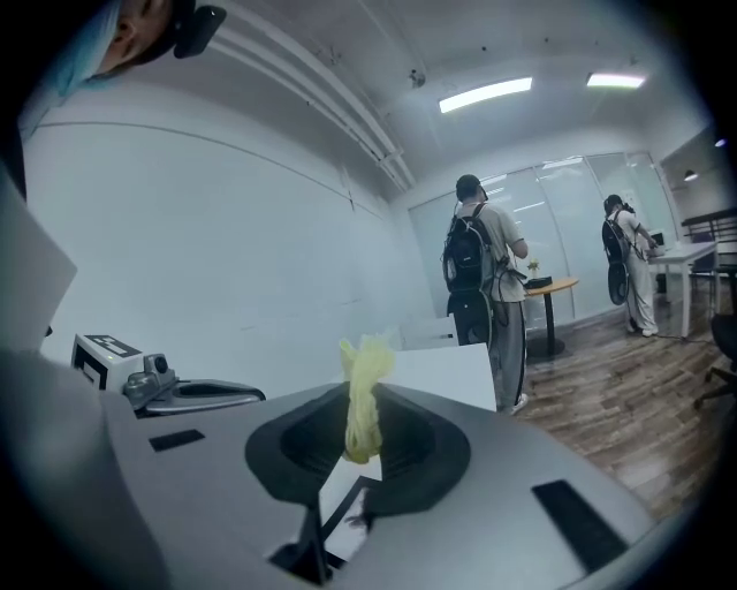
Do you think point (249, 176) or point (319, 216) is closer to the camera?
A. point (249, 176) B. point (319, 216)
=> A. point (249, 176)
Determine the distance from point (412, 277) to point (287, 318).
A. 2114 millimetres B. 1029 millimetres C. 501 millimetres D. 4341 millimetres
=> A. 2114 millimetres
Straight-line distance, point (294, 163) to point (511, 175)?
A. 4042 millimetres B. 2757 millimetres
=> B. 2757 millimetres
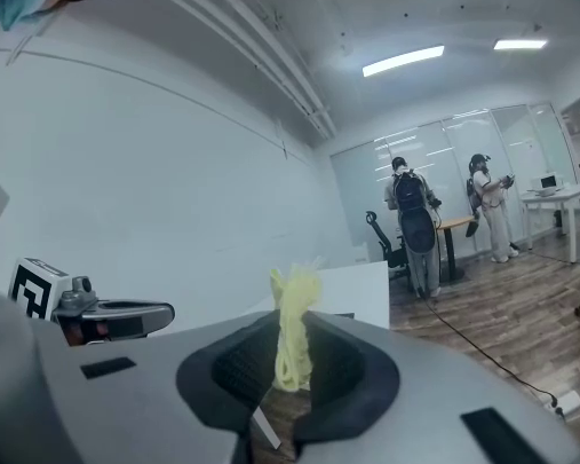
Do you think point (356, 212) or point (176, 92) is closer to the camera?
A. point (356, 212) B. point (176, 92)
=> B. point (176, 92)
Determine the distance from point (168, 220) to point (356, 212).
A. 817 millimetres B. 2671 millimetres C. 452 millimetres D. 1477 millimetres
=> B. 2671 millimetres
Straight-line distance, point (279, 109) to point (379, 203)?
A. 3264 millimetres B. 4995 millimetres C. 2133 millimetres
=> C. 2133 millimetres
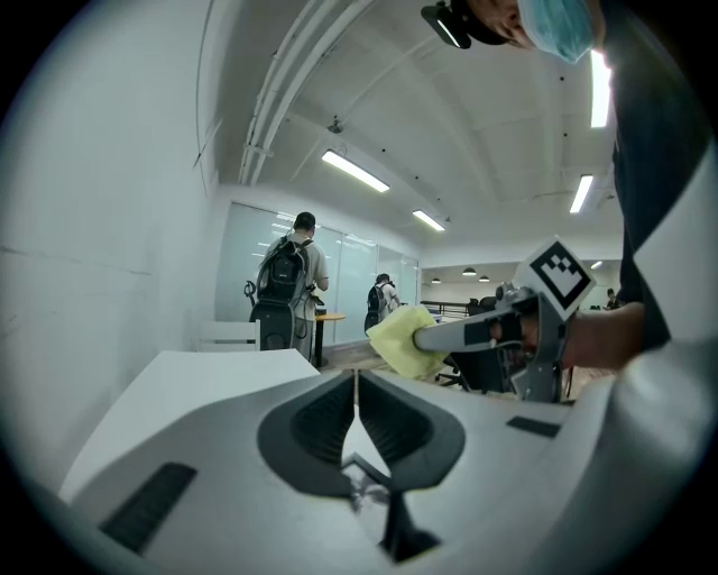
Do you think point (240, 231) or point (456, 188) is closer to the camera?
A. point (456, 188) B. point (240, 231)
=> B. point (240, 231)
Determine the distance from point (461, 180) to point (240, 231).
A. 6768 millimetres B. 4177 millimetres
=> B. 4177 millimetres
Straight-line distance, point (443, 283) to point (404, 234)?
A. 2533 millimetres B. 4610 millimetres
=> A. 2533 millimetres
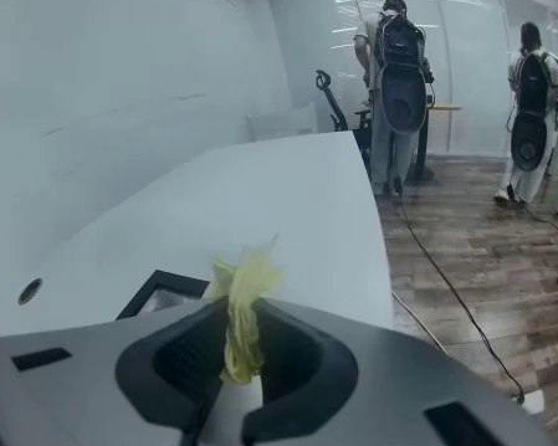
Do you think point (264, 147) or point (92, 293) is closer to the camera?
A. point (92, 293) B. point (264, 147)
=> A. point (92, 293)
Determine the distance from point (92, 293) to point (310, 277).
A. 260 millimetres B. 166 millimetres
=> A. 260 millimetres
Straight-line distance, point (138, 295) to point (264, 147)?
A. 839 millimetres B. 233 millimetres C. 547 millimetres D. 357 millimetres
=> C. 547 millimetres
